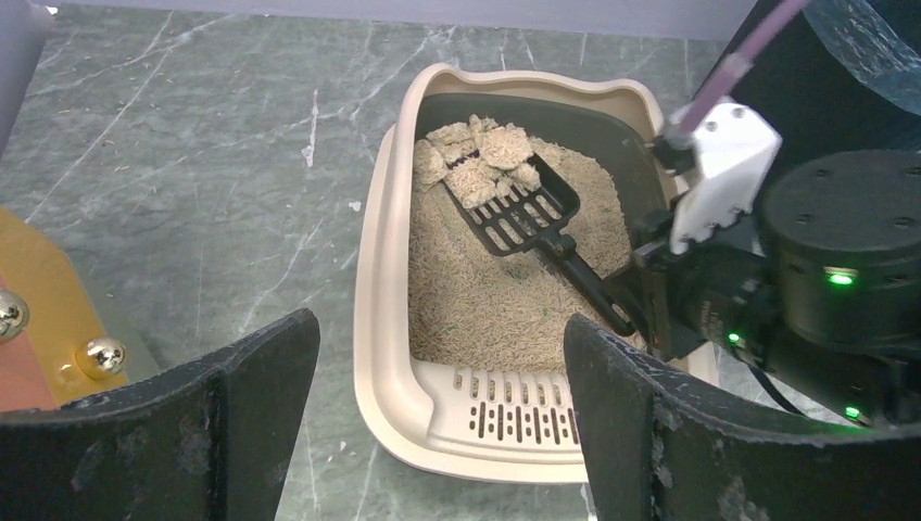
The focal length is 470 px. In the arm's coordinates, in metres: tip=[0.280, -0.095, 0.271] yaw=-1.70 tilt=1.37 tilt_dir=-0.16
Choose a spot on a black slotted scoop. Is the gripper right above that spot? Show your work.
Black slotted scoop: at (519, 217)
Where the gripper would land: (407, 414)
Error right in the picture ≈ 0.098 m
Error up in the picture ≈ 0.193 m
Picture right, in the arm's axes = (cos(yaw), sin(yaw)) = (cos(-1.70), sin(-1.70)) = (-0.129, -0.992)
Picture up, in the arm's axes = (-sin(yaw), cos(yaw)) = (0.992, -0.129)
Move = error right · picture right + error up · picture up = 0.098 · (-0.129, -0.992) + 0.193 · (0.992, -0.129) = (0.179, -0.122) m
Target = tip + move = (0.280, -0.095) + (0.179, -0.122) = (0.459, -0.217) m
Distance to move = √(0.179² + (-0.122)²) = 0.217 m
Lined up (within 0.02 m)? 0.217 ≥ 0.02, so no
